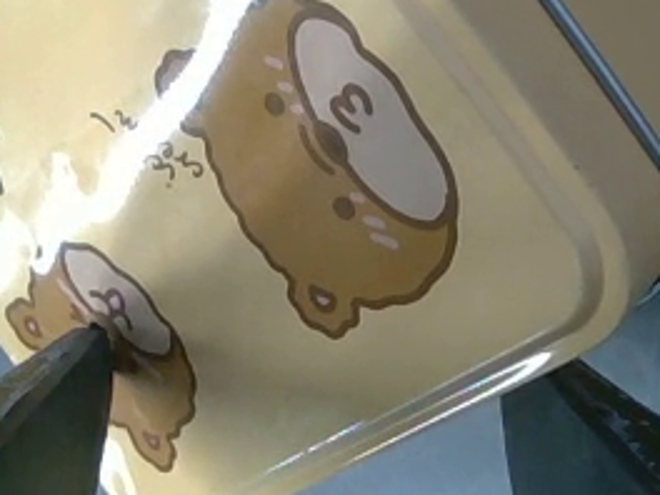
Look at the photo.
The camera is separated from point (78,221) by 140 millimeters.
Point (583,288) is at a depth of 94 millimeters.
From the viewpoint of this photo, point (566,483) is 111 millimeters away.
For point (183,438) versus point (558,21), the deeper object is point (183,438).
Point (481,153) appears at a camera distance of 94 millimeters.
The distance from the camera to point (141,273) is 136 millimeters.
